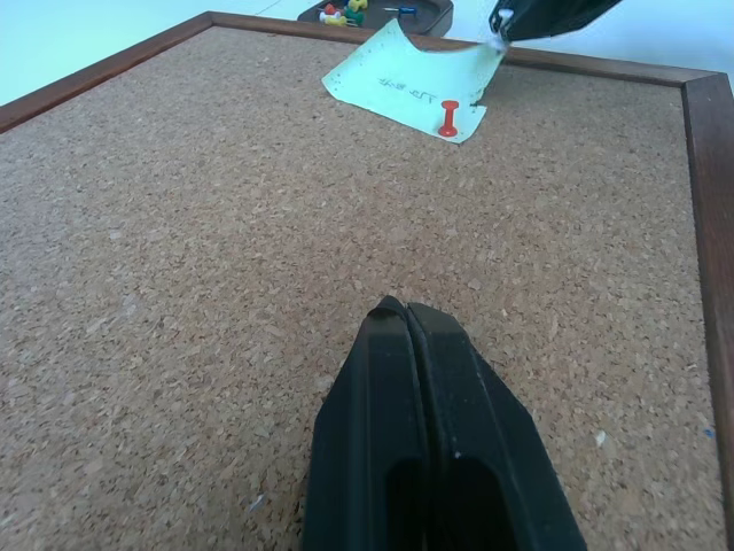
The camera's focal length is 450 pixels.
the point at (301, 379) camera range: 4.0 inches
the red pushpin near (450, 116) camera range: 6.8 inches
the point at (707, 417) camera range: 3.7 inches
the point at (499, 29) camera range: 6.5 inches
the point at (337, 172) camera range: 6.3 inches
